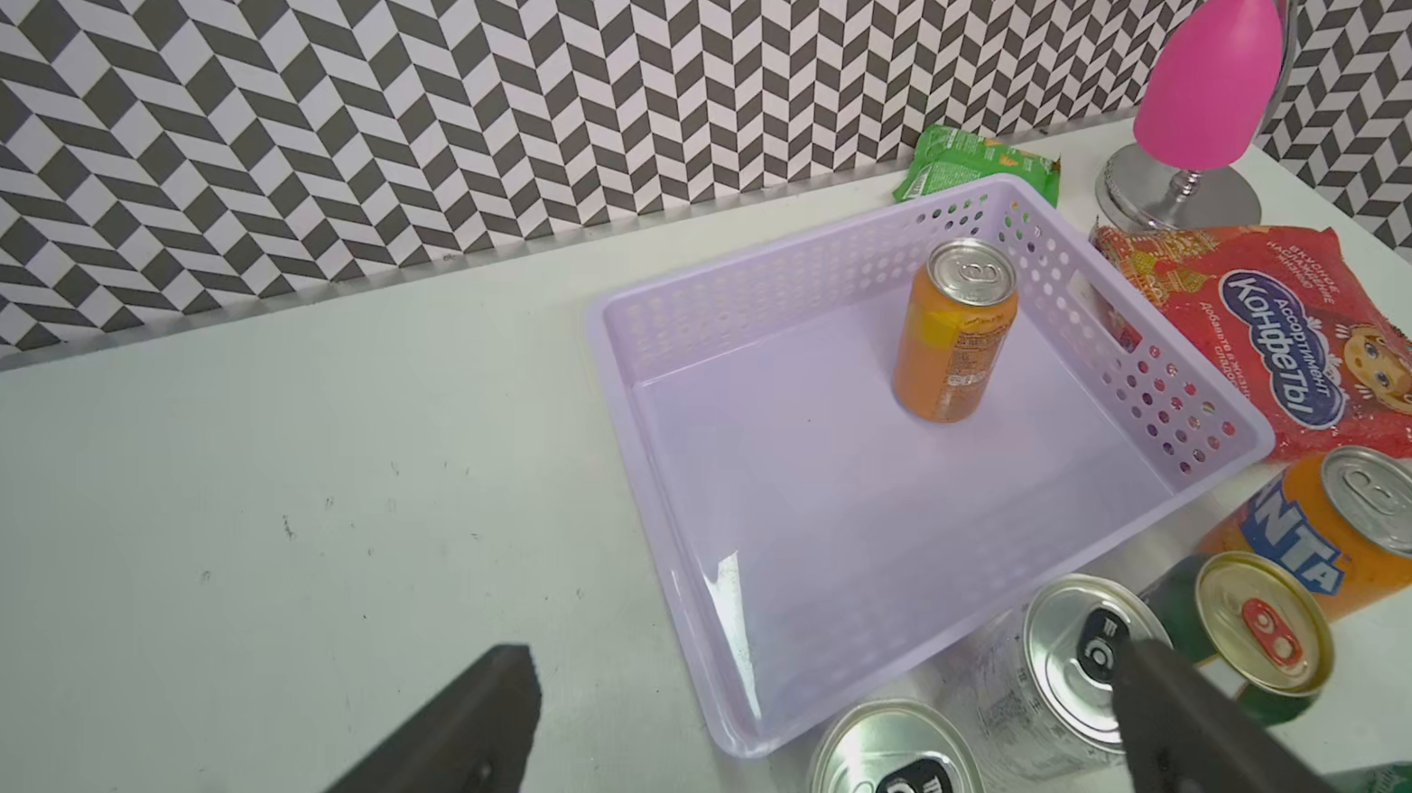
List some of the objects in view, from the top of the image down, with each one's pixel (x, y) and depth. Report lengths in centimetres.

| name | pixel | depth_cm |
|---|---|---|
| green snack packet | [945, 157] | 57.5 |
| orange soda can | [962, 307] | 35.7 |
| lavender plastic basket | [813, 539] | 38.0 |
| green soda can | [1247, 612] | 26.0 |

